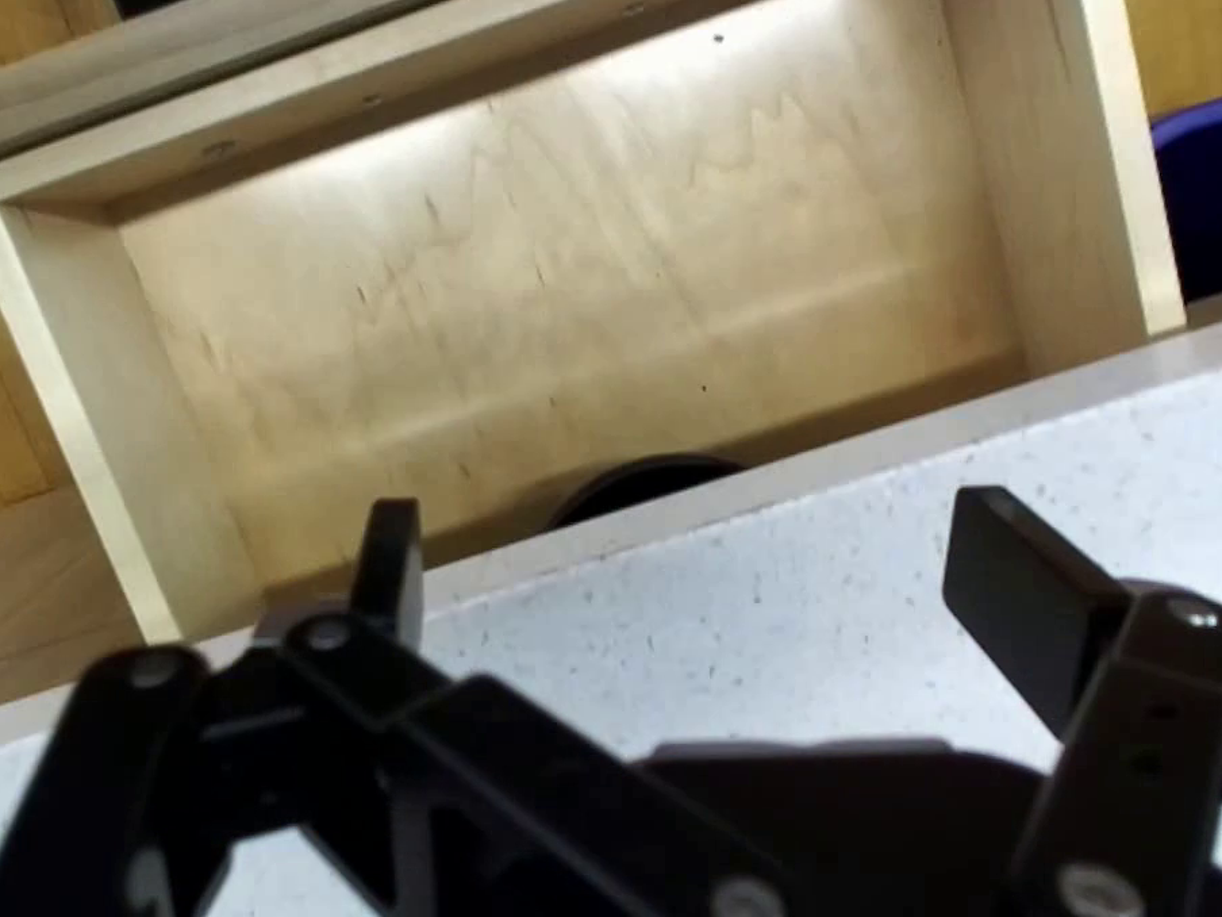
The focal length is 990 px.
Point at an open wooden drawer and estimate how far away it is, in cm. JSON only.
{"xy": [573, 254], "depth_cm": 40.8}
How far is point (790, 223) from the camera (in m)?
0.403
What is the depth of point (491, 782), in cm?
8.5
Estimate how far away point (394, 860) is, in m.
0.101
